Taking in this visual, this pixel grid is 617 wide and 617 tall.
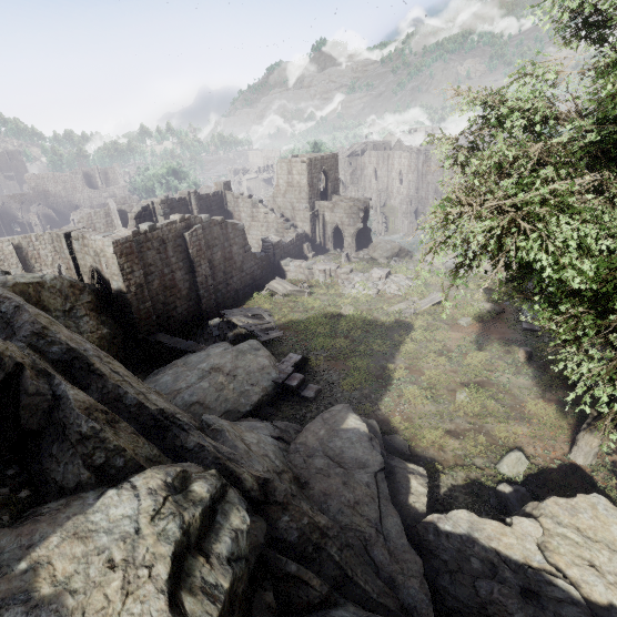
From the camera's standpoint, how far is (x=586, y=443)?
11.4 meters

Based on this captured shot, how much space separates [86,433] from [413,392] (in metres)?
12.9

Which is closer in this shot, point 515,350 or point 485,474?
point 485,474

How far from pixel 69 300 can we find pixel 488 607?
18565mm

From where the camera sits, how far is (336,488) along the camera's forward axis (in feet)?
31.6

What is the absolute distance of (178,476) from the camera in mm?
5385

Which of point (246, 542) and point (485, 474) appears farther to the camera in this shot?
point (485, 474)

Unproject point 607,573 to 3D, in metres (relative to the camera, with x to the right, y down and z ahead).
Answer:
(5.89, 5.23, 7.33)

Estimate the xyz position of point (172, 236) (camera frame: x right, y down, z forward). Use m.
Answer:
(-8.51, -4.47, 21.69)

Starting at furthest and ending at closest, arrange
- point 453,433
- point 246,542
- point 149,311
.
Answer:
point 149,311 → point 453,433 → point 246,542

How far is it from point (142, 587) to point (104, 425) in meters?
3.06

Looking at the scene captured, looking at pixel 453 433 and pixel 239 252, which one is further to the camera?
pixel 239 252

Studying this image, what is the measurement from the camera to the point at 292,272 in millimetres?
31523

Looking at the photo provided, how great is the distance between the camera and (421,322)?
21.6 meters

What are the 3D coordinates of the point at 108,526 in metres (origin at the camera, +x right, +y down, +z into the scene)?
(-2.62, 2.84, 4.52)

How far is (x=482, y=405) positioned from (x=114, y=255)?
1879cm

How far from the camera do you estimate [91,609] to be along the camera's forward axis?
12.1 feet

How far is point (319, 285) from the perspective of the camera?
29308mm

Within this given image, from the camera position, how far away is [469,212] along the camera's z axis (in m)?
6.81

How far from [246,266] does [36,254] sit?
22601mm

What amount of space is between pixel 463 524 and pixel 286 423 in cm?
692

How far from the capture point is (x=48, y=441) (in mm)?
6021

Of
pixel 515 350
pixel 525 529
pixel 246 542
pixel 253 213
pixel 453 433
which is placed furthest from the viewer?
pixel 253 213
